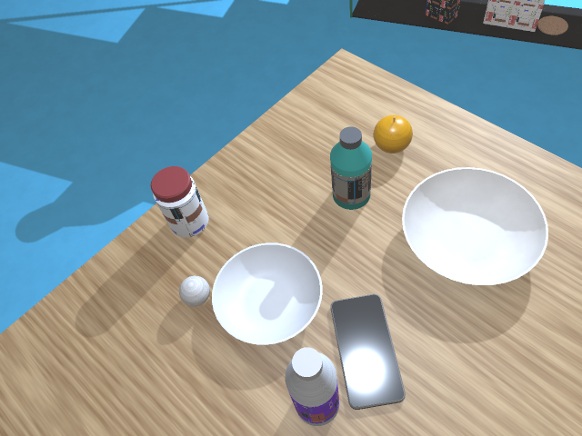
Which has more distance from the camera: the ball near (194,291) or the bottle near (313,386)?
The ball.

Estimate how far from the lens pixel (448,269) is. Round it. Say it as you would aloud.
Seventy-two centimetres.

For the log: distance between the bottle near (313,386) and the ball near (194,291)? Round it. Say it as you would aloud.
Twenty-five centimetres.

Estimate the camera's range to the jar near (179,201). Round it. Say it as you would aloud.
Seventy-three centimetres.

